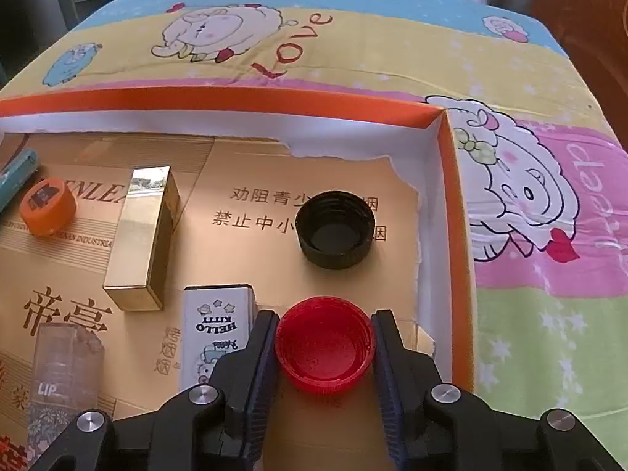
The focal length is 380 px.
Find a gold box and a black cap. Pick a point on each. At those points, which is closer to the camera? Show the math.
Gold box: pixel (141, 242), depth ≈ 12.8 cm
Black cap: pixel (336, 222), depth ≈ 15.1 cm
Compare the depths: 12.8 < 15.1
Closer to the camera: gold box
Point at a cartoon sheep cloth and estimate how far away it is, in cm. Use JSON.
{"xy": [210, 33], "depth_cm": 27.3}
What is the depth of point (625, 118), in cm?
45.2
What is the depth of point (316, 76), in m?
0.23
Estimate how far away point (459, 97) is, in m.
0.23
